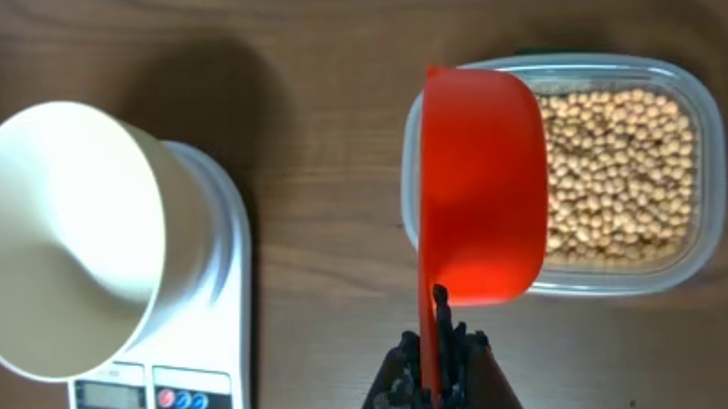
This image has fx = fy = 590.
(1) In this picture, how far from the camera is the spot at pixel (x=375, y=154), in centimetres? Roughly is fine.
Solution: Depth: 40 centimetres.
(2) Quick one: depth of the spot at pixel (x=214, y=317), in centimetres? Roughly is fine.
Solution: Estimated at 42 centimetres.
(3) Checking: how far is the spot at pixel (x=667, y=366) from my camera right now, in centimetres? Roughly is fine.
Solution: Around 33 centimetres.
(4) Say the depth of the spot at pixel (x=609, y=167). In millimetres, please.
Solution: It's 296 millimetres away.
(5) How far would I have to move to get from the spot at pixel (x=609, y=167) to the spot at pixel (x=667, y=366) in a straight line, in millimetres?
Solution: It's about 130 millimetres.
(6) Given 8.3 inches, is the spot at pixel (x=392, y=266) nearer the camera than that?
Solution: No.
